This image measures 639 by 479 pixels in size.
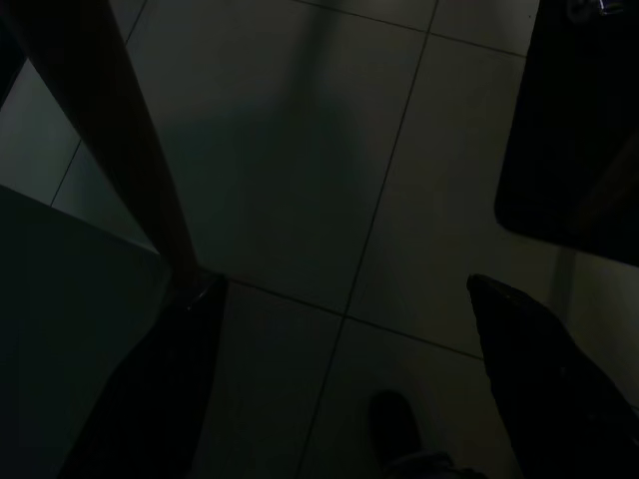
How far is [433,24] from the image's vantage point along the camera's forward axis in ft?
2.592

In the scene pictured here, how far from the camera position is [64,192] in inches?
29.15

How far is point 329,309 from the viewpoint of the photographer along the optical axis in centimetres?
66.1

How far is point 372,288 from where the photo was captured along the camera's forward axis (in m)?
0.669

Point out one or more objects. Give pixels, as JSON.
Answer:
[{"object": "table leg", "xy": [119, 150]}]

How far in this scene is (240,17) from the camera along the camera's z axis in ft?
2.672

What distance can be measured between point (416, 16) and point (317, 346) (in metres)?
0.673

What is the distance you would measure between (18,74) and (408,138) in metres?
0.784

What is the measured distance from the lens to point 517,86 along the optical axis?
0.757 m

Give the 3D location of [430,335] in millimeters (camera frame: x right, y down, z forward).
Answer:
(181, 154, 649)

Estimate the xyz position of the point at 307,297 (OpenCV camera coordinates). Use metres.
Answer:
(-0.021, 0.094, 0.667)

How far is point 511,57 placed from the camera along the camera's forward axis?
77.1 cm

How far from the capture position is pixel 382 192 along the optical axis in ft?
2.312

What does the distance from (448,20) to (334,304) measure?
61.0 centimetres

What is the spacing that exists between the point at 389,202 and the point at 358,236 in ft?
0.270
